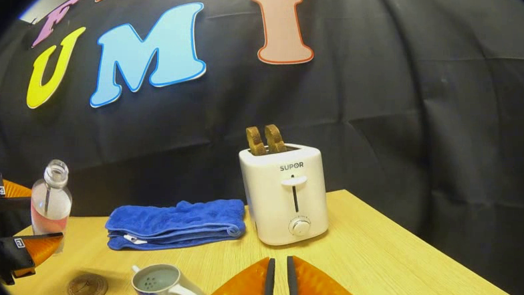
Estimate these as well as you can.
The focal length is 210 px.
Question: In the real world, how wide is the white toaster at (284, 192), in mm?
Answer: 124 mm.

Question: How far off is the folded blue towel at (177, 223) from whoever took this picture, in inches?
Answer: 15.0 in.

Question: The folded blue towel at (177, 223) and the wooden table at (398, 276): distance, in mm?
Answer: 392 mm.

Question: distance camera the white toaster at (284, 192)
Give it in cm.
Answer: 30.8 cm.

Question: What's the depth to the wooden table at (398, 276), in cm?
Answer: 19.9 cm.

